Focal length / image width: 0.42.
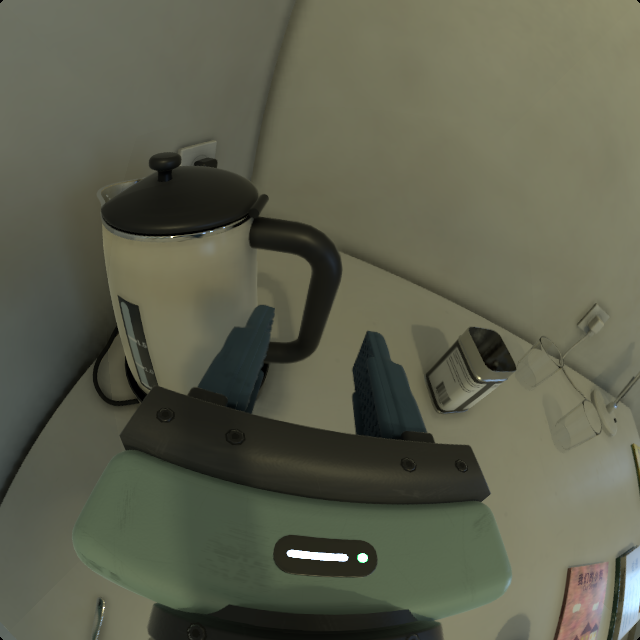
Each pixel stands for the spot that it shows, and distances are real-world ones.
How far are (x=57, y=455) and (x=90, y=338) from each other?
0.155 metres

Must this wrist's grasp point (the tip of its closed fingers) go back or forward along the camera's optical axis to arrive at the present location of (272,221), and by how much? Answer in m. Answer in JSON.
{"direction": "forward", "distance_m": 0.023}

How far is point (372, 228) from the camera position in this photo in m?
0.534

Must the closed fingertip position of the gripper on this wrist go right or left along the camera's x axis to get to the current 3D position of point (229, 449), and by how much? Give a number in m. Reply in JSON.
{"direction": "left", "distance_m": 0.017}

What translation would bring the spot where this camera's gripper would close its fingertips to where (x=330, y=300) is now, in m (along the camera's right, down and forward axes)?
(0.011, -0.027, 0.064)

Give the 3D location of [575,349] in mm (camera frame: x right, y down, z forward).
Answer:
(738, 85, 533)

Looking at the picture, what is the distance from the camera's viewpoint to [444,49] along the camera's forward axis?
257 millimetres

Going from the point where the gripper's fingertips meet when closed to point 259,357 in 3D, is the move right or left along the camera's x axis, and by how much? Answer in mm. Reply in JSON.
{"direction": "left", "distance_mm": 21}

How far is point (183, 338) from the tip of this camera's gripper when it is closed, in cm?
10.0

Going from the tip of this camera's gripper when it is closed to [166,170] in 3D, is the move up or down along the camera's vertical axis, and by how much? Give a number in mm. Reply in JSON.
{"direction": "up", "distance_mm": 112}

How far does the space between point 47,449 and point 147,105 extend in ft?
1.308

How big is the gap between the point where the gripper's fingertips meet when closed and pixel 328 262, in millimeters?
64

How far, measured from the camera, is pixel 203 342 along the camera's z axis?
7.53 inches

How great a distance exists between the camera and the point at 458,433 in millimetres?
336

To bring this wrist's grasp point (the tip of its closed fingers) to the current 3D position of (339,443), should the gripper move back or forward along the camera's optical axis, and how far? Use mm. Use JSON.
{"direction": "back", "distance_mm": 91}

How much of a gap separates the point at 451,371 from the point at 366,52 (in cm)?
54.3

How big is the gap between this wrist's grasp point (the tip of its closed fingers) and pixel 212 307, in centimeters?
7.8

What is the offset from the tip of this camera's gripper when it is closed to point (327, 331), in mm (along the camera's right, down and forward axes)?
(14, 6, 253)

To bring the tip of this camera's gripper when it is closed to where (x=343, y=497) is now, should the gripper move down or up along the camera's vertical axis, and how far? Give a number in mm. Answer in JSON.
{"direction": "down", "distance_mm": 26}

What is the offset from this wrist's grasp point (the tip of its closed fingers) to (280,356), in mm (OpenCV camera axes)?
(-38, 26, 121)
